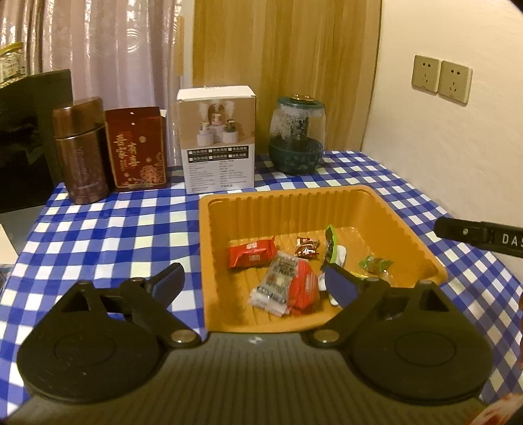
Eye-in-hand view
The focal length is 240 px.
(1) Point to a white box, then give the depth in centimeters.
Solution: [217, 140], 40 cm
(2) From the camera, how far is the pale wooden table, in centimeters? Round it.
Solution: This image doesn't seem to have a pale wooden table in it.
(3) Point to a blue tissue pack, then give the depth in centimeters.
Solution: I can't see the blue tissue pack here.
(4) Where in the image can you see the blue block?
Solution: There isn't a blue block in this view.
(5) At which pixel can you see a red box, and how far away, in centimeters?
Solution: [139, 146], 40 cm
(6) Where in the image do you see a brown tin, and how far from the camera (in centimeters)?
Solution: [82, 150], 35 cm
